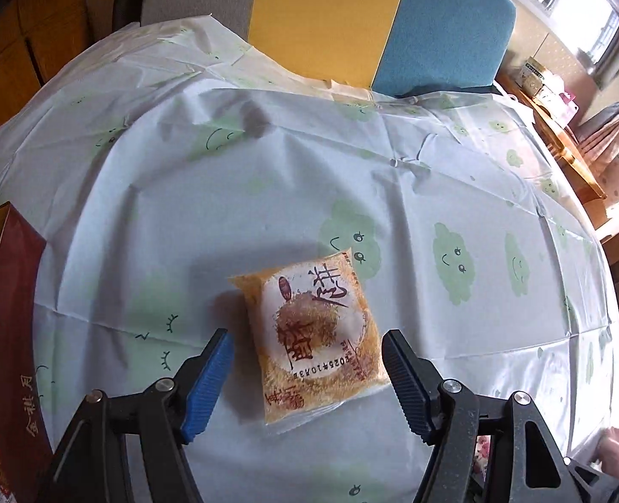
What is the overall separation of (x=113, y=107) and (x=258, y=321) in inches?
11.29

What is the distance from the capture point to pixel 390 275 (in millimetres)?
171

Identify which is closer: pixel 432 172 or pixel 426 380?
pixel 426 380

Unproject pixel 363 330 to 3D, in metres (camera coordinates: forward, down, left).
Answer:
(0.130, 0.041, -0.028)

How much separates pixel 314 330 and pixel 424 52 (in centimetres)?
80.1

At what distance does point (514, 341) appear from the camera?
17.0 centimetres

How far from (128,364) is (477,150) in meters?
0.669

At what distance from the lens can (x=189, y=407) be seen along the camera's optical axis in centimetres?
6.1

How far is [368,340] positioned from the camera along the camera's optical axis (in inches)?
5.10

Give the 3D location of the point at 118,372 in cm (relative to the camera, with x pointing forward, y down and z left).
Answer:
(10.7, 6.7, 10.9)

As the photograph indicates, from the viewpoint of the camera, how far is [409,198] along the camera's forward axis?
8.04 inches

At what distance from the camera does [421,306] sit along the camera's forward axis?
0.166 meters

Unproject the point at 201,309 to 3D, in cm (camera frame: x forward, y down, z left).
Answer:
(13.5, 3.2, 6.0)

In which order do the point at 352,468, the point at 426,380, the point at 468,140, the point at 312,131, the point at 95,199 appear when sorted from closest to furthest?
the point at 426,380, the point at 352,468, the point at 95,199, the point at 312,131, the point at 468,140

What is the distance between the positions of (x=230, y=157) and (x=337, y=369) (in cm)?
15.9

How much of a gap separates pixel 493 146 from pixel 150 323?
70.9cm

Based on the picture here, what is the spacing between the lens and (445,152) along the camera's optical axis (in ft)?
0.824

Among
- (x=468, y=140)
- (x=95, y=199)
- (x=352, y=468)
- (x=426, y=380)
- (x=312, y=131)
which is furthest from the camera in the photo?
(x=468, y=140)

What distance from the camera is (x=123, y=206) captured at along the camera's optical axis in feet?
0.502

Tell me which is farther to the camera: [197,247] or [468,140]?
[468,140]

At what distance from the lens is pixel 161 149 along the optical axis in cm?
17.6

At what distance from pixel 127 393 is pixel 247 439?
0.237 feet

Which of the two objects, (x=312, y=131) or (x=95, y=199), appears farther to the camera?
(x=312, y=131)
